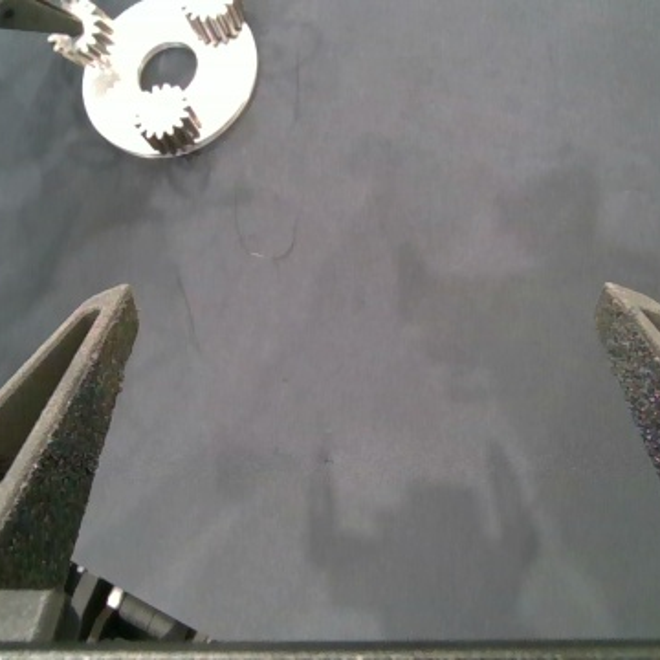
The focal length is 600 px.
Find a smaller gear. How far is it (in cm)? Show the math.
Position in the image: (165, 118)
Edge pixels: (151, 92), (182, 150)
Size in the image = √((182 - 151)² + (150 - 92)²) = 66 px
Real size ≈ 4.5 cm
Distance = focal length · real size / size in the image = 600 · 4.5 / 66 = 40.9 cm
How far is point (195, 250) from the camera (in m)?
0.416
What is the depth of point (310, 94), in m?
0.426
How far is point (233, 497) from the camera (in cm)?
37.6
